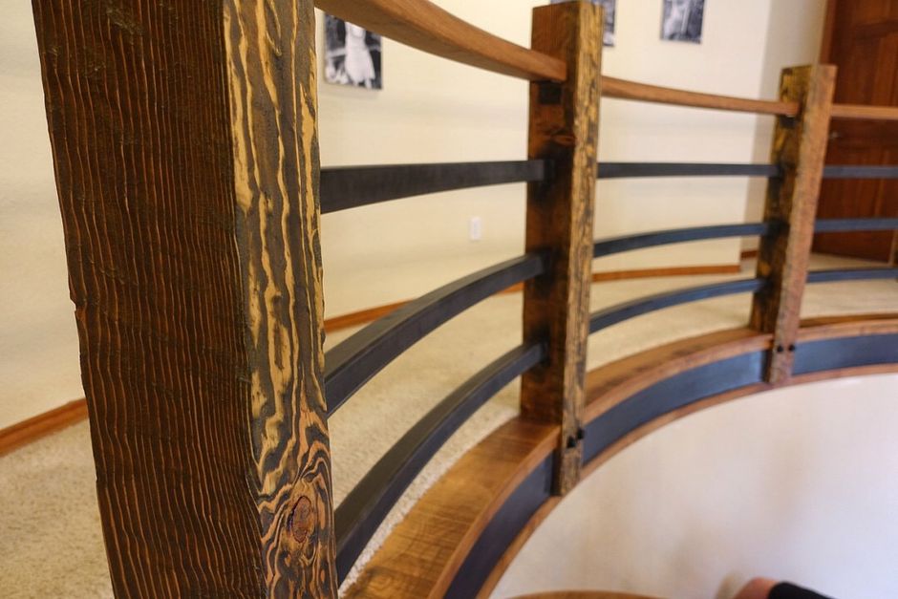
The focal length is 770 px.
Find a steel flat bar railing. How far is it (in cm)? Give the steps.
Position in the image: (418, 453)
Endpoints: (338, 575), (533, 344)
Size in the image = sqrt((533 - 338)^2 + (575 - 344)^2) = 302 px
True size ≈ 61.1 cm
Depth = focal length * true size / size in the image = 770 * 61.1 / 302 = 155.8 cm
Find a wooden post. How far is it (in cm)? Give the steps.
Position in the image: (791, 211)
Endpoints: (771, 380), (811, 68)
Size in the image = sqrt((811 - 771)^2 + (380 - 68)^2) = 315 px
True size ≈ 119.6 cm
Depth = focal length * true size / size in the image = 770 * 119.6 / 315 = 292.4 cm
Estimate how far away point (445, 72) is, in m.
3.25
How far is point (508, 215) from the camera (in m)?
3.71
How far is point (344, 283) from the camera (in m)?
3.08
